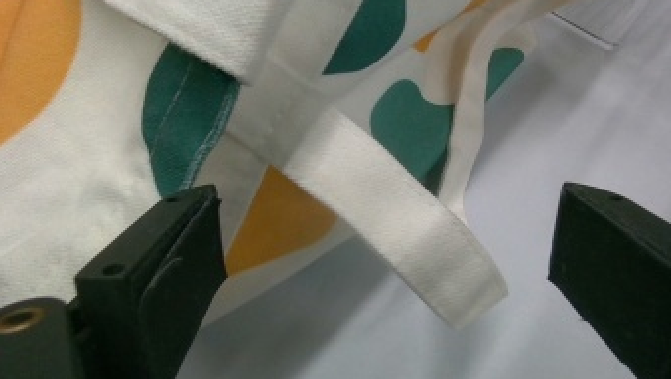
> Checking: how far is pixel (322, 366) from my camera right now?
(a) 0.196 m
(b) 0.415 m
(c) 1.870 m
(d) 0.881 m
a
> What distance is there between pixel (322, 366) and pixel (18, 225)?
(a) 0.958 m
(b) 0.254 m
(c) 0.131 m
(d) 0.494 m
c
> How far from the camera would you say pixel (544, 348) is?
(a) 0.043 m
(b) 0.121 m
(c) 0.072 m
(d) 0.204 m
d
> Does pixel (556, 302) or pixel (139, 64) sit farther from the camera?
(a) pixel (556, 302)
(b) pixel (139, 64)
a
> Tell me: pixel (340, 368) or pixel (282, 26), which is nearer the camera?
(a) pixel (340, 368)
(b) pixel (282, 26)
b
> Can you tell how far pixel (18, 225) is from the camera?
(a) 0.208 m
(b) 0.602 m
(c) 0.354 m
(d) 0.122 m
d
